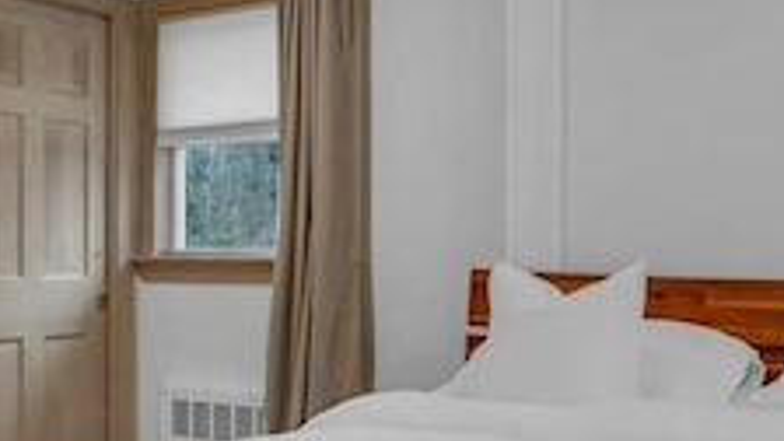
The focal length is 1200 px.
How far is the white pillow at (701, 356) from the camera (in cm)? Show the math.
Opposite edges: (640, 357), (764, 370)
Real span ~ 32.5 cm
Span in pixels = sqrt((764 - 640)**2 + (370 - 357)**2) = 125 px
Distance = focal length * real span / span in pixels = 1200 * 32.5 / 125 = 312.0 cm
